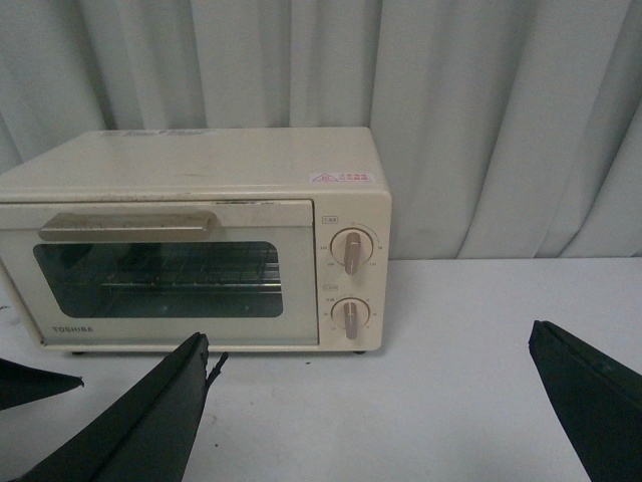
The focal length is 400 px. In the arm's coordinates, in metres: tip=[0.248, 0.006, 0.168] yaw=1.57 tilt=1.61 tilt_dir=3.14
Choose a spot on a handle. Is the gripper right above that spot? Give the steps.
Handle: pixel (101, 228)
Going straight down, the gripper lands: below the image
Gap right in the image ≈ -0.179 m
Gap up in the image ≈ 0.199 m
Image right, in the arm's axes = (cos(yaw), sin(yaw)) = (cos(1.57), sin(1.57)) = (0.001, 1.000)
Image up, in the arm's axes = (-sin(yaw), cos(yaw)) = (-1.000, 0.001)
Move = gap right × image right + gap up × image up = -0.179 × (0.001, 1.000) + 0.199 × (-1.000, 0.001) = (-0.199, -0.179) m
New position = tip + move = (0.248, 0.006) + (-0.199, -0.179) = (0.049, -0.173) m
Distance to move = √((-0.199)² + (-0.179)²) = 0.268 m
Lined up (within 0.02 m)? 0.268 ≥ 0.02, so no
